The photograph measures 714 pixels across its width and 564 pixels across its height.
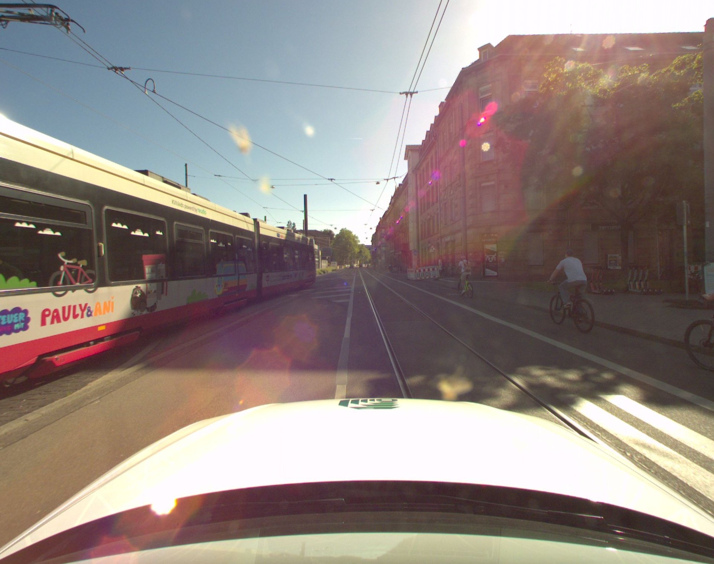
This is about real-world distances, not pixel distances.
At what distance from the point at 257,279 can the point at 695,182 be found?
2343 centimetres

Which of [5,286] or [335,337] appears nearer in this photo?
[5,286]

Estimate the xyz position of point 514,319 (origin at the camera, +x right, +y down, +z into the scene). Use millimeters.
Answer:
(4170, 950, 9494)

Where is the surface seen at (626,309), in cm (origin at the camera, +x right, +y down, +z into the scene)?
(752, 74, 993)

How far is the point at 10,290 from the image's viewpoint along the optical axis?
4.20 meters

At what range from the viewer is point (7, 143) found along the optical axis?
4.16 meters

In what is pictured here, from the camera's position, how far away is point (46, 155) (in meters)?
4.66

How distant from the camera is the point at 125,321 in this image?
20.3 feet

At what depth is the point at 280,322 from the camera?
31.7 ft

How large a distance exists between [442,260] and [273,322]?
28293mm

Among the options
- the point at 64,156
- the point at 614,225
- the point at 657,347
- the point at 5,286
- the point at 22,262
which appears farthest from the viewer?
the point at 614,225

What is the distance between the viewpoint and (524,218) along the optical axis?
80.2 ft

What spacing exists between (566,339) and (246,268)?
9748 millimetres

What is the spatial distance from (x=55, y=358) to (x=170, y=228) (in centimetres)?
348

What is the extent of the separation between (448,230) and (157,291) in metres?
29.7

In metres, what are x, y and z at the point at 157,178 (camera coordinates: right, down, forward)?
(-4.50, -2.32, 8.14)

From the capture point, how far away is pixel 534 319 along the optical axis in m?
9.47

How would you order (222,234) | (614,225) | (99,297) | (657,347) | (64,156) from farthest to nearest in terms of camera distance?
(614,225), (222,234), (657,347), (99,297), (64,156)

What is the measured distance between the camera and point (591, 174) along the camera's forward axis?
56.9ft

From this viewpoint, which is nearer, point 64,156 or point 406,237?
point 64,156

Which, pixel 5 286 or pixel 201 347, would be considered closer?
pixel 5 286

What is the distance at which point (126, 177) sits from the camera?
20.6 feet

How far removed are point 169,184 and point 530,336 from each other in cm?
868
